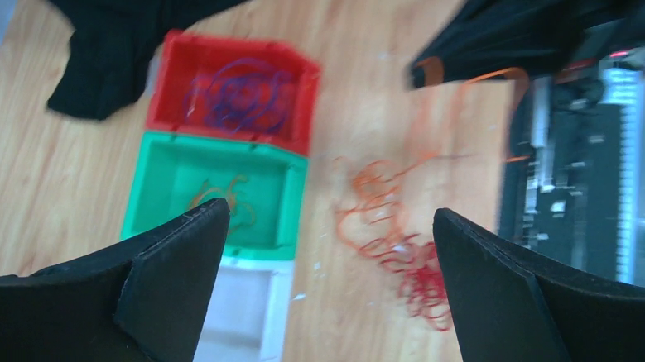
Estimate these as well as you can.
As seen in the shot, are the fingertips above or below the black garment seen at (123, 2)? below
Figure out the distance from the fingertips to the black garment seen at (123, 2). ~16.7 inches
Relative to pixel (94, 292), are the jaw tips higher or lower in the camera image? higher
